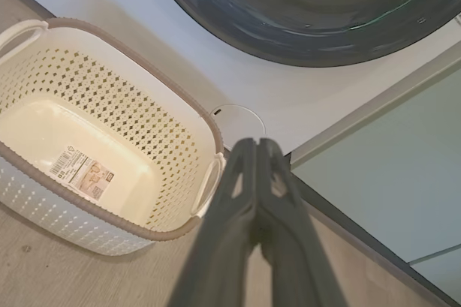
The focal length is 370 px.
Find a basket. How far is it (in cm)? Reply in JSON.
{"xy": [94, 145], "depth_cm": 58.2}
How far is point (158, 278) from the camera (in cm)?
54.5
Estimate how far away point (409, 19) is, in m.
0.484
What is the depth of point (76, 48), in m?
0.527
